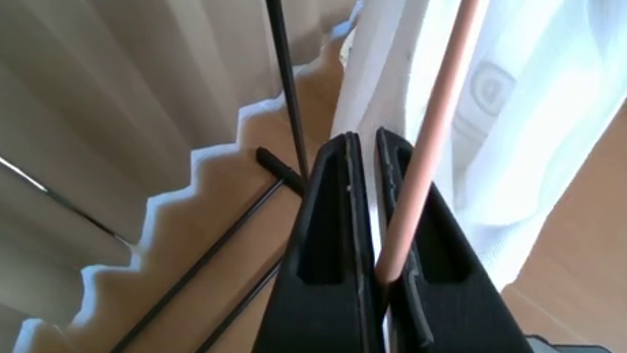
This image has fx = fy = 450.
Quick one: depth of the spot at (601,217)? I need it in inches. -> 44.5 in
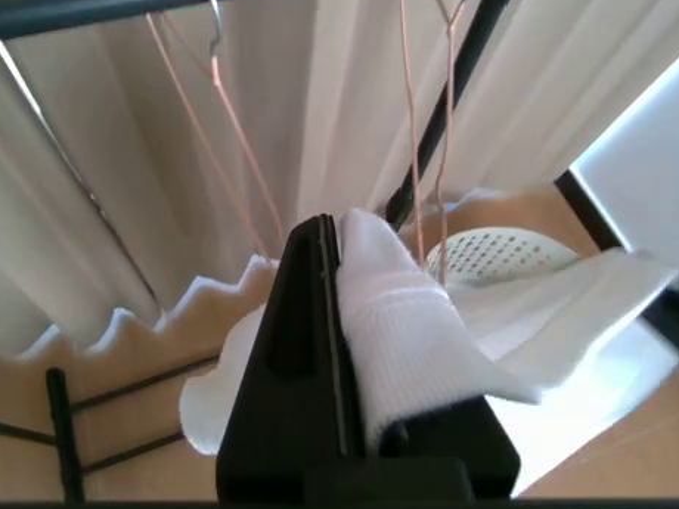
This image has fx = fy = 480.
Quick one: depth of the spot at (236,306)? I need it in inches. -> 54.2 in
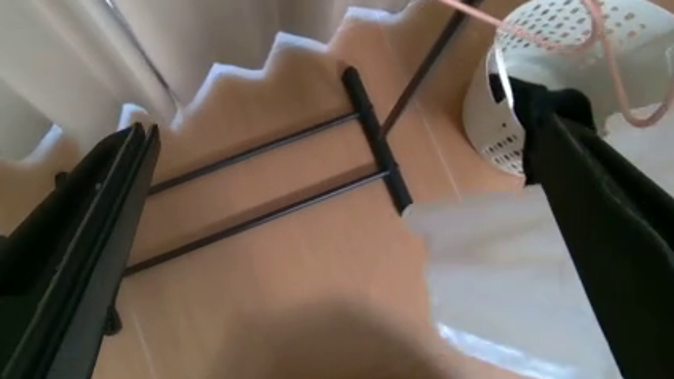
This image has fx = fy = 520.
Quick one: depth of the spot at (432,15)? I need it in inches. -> 53.1 in
